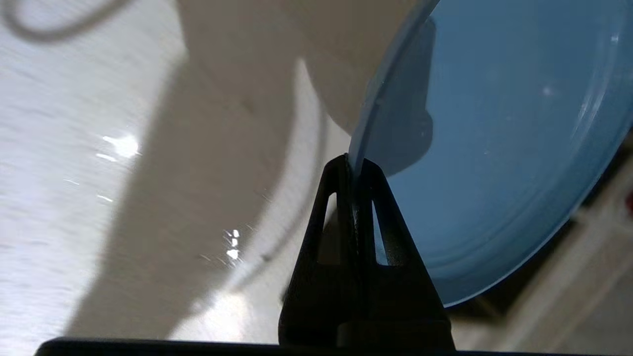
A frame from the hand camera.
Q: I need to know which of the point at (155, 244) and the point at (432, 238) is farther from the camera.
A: Between the point at (432, 238) and the point at (155, 244), the one that lies farther from the camera is the point at (155, 244).
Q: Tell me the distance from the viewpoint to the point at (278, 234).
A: The camera is separated from the point at (278, 234) by 29.8 cm.
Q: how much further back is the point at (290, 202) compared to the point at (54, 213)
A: The depth of the point at (290, 202) exceeds that of the point at (54, 213) by 7.9 cm.
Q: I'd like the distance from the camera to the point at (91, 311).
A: The picture puts the point at (91, 311) at a depth of 24.8 cm.
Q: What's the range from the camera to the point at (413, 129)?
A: In this image, the depth of the point at (413, 129) is roughly 15.1 cm.
